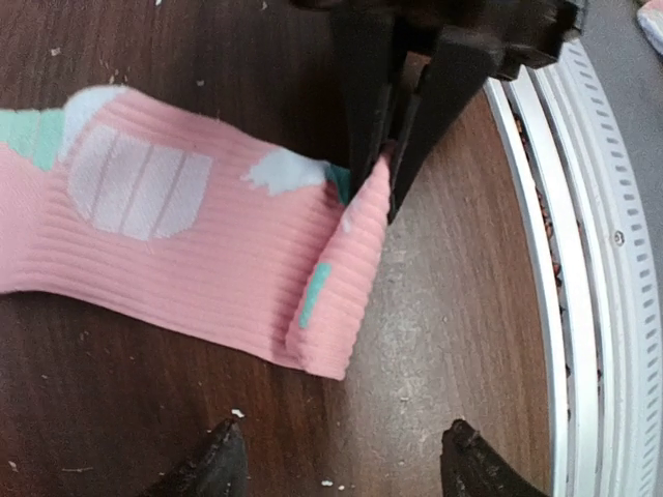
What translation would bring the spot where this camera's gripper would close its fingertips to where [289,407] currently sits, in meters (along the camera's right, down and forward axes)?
(-0.022, 0.008, 0.041)

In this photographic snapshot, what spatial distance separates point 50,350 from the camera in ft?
0.377

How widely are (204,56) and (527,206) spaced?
188 mm

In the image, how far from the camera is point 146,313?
12.3 centimetres

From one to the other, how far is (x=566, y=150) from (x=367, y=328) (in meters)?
0.169

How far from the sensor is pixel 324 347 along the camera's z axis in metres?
0.117

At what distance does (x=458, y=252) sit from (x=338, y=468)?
4.45 inches

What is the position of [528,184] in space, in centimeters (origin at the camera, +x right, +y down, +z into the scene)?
(10.6, -4.1, 17.4)

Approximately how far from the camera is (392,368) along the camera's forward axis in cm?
14.5

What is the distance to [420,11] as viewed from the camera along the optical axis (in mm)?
83

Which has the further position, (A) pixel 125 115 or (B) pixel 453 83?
(A) pixel 125 115

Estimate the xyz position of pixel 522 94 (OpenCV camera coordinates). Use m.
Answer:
(0.115, -0.104, 0.184)

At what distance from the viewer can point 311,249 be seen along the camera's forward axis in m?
0.139

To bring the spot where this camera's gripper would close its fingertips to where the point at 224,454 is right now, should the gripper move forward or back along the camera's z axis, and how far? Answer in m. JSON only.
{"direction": "back", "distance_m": 0.017}

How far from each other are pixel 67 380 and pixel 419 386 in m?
0.158

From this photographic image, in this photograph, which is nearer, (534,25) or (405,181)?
(534,25)

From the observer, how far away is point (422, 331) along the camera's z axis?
14.9 centimetres

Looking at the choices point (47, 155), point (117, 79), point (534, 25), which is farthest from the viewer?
point (117, 79)

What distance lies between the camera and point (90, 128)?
11.3 cm

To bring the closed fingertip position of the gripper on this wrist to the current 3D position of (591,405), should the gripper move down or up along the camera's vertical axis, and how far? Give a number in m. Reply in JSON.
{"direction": "down", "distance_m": 0.038}

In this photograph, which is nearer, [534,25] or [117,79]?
[534,25]

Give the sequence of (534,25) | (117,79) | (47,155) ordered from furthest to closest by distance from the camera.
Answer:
(117,79), (47,155), (534,25)

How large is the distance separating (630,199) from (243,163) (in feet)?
0.838

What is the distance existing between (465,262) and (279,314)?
0.292ft

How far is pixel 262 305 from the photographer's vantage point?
134 millimetres

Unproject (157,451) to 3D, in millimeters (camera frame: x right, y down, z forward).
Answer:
(-78, 83, 119)

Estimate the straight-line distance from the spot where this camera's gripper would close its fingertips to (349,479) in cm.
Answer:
6.1
